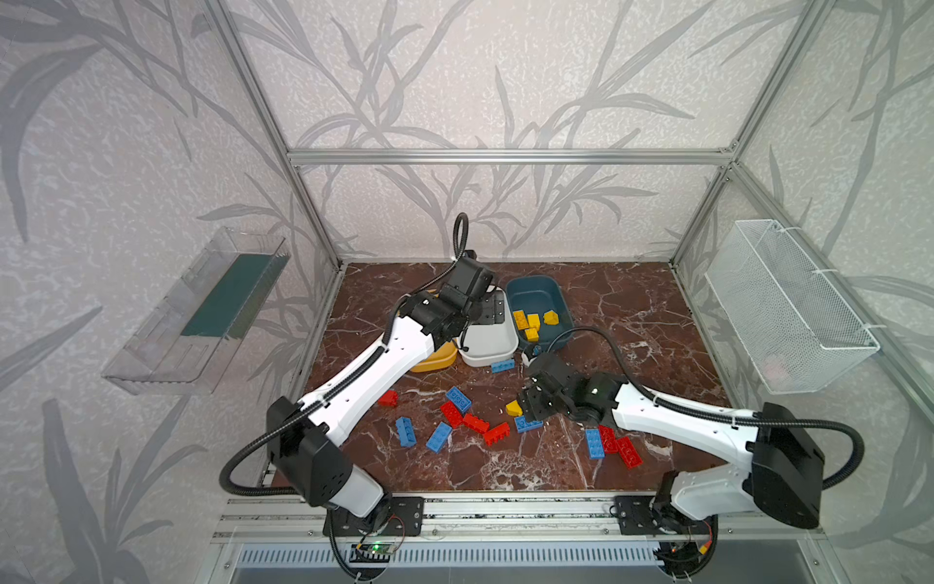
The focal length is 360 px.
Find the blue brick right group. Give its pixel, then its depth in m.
(594, 441), 0.839 m
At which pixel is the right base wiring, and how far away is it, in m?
(689, 556), 0.717 m
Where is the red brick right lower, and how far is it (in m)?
(630, 456), 0.813 m
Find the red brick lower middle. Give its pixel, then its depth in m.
(496, 435), 0.839 m
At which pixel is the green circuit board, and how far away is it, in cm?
(379, 552), 71.2 cm
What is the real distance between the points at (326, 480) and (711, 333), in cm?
110.2
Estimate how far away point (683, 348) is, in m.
1.016
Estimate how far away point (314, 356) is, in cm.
101.5
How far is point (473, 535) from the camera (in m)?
0.738
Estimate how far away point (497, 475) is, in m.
0.806
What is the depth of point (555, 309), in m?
1.085
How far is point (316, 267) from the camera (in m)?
1.172
